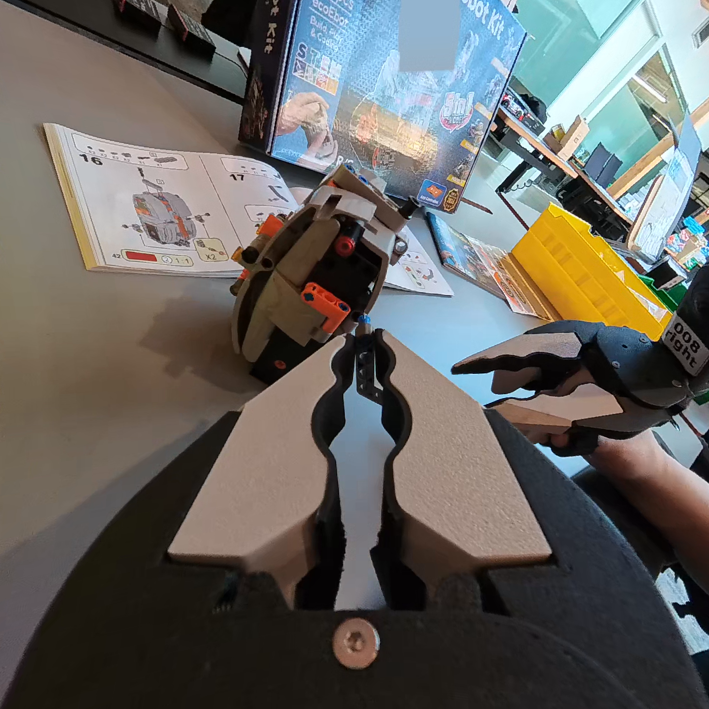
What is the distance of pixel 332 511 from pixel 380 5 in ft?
1.467

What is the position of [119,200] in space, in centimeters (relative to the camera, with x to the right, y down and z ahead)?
(-14.9, -9.8, 26.0)

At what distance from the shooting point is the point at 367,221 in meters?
0.163

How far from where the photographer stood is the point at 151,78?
0.380 meters

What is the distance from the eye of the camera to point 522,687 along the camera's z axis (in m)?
0.044

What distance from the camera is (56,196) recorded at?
23.8cm

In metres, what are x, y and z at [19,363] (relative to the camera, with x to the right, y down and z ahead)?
(-0.142, 0.004, 0.172)

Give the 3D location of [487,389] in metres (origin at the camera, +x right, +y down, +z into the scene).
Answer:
(0.133, 0.035, 0.379)

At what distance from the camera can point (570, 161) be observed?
3968 millimetres

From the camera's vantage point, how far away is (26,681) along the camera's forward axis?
50 millimetres

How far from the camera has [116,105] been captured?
32.4 cm

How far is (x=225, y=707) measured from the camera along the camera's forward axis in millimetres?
44

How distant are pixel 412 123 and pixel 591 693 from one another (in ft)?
1.654

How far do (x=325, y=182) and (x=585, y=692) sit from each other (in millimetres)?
199

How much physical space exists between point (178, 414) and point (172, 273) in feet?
0.321

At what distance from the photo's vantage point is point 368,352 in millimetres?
143

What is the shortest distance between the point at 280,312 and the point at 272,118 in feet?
0.810

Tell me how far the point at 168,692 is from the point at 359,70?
0.454 m
